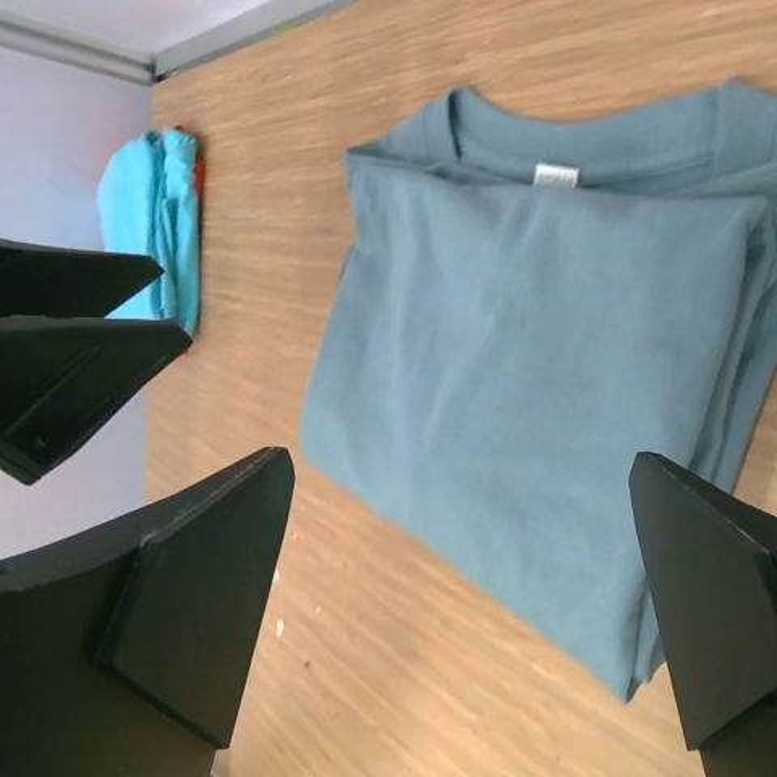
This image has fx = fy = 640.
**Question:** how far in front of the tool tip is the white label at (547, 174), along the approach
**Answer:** 18.1cm

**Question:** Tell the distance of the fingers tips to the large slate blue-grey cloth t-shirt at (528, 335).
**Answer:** 13.2cm

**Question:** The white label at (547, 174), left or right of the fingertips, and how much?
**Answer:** 3.8cm to the right

